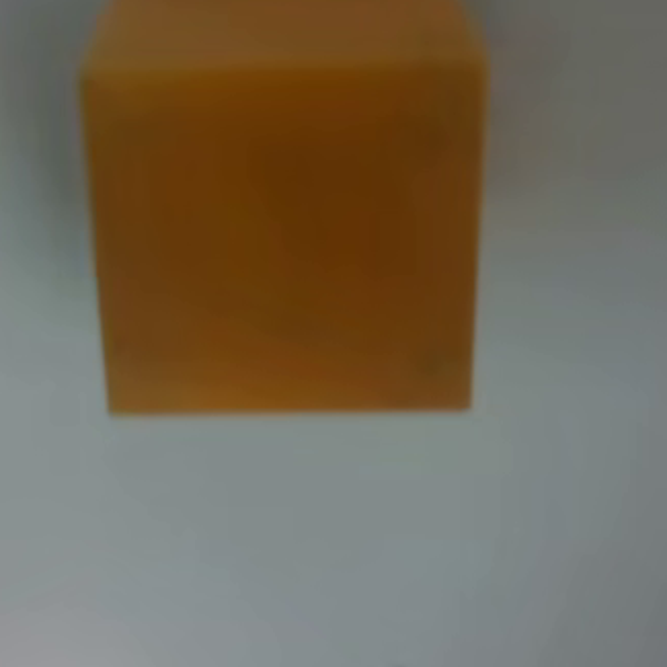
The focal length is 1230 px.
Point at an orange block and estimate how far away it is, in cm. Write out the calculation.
Location: (280, 191)
Endpoints: (88, 189), (482, 183)
Size in pixels = √((482 − 88)² + (189 − 183)²) = 394 px
True size ≈ 3.8 cm
Depth = focal length × true size / size in pixels = 1230 × 3.8 / 394 = 11.9 cm
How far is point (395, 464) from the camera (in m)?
0.172
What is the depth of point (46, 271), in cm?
16.2
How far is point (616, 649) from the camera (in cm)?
18.4
